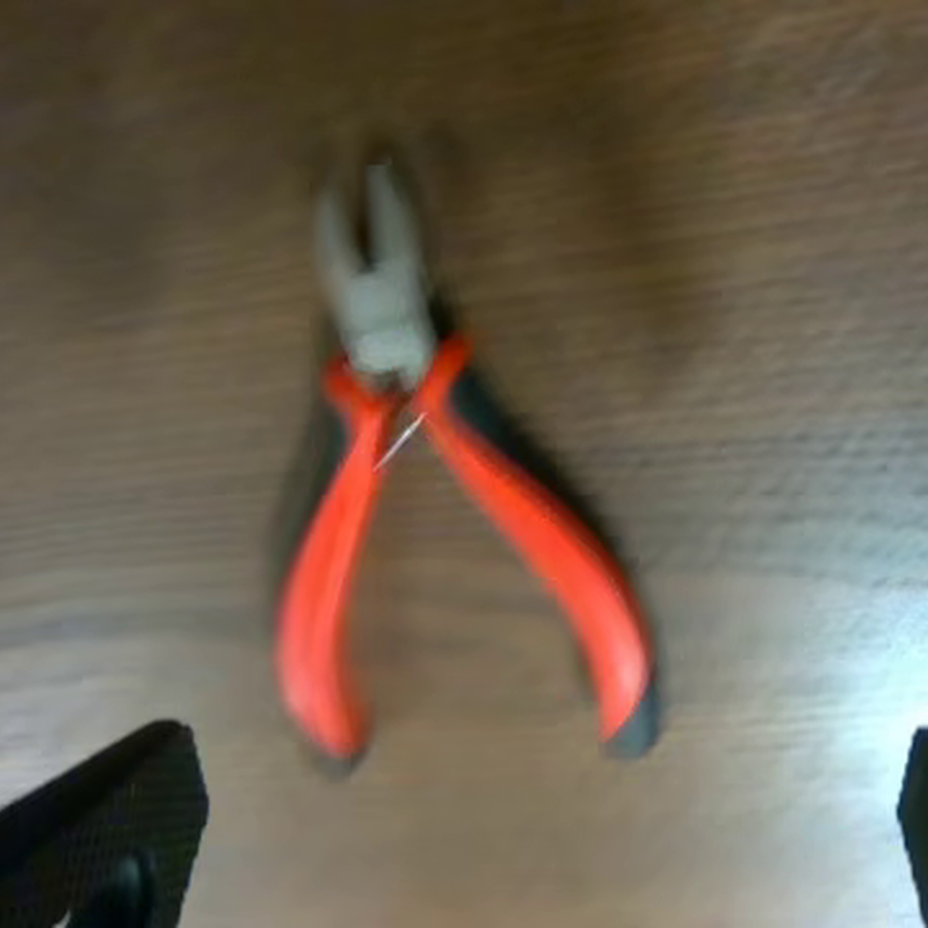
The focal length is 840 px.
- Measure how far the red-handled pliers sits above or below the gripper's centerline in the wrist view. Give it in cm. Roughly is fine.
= 3 up
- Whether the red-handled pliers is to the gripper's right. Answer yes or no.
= No
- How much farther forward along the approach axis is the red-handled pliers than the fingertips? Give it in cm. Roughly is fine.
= 6
